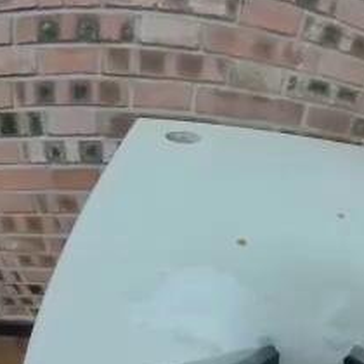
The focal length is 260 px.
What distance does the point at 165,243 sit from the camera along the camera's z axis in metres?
0.24

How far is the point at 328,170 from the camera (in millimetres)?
395

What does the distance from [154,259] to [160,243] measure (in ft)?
0.07

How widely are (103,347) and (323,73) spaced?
1.921 ft

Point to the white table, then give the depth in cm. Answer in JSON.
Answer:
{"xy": [313, 224], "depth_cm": 26.3}

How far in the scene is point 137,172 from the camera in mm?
360

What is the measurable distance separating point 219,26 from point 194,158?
10.57 inches

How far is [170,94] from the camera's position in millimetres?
543

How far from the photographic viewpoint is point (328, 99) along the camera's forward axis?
1.692 ft

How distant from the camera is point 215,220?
0.893ft

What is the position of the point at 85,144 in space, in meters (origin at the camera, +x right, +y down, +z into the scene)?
(-0.205, -0.079, 0.600)

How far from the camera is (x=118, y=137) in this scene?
1.937ft

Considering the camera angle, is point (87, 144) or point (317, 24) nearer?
point (317, 24)

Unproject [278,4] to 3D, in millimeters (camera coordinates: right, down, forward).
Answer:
(150, -346, 442)

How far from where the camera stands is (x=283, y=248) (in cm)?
23.1

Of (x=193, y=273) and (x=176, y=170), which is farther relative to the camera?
(x=176, y=170)

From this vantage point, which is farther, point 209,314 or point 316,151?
point 316,151

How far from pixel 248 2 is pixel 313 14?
128 mm
